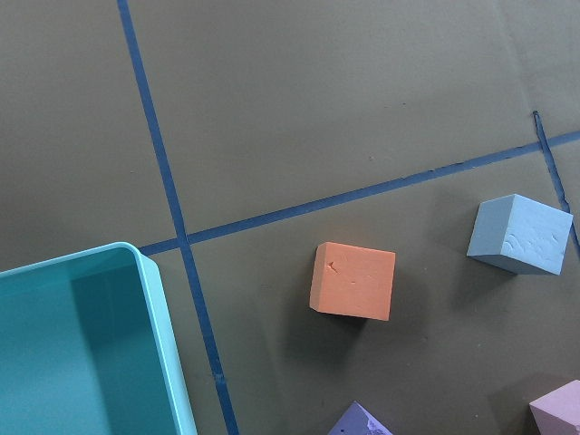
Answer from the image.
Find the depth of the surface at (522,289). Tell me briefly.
Around 17.4 in.
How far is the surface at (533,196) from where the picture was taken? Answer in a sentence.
The camera is 17.9 in from the surface at (533,196).
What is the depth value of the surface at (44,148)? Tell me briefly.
Somewhere near 16.0 in.
